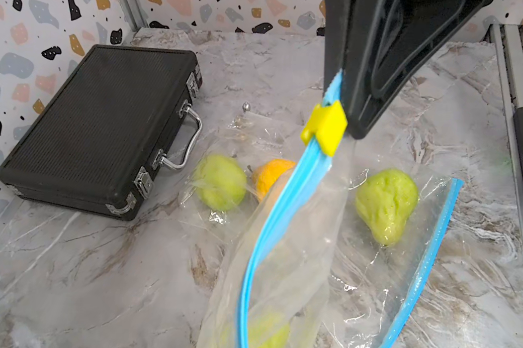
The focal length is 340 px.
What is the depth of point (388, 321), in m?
0.383
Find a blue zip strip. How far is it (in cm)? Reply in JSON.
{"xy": [427, 261], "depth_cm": 40.5}
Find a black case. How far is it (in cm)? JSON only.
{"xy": [81, 158], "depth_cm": 47.4}
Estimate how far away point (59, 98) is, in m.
0.546
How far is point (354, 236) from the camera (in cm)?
44.0
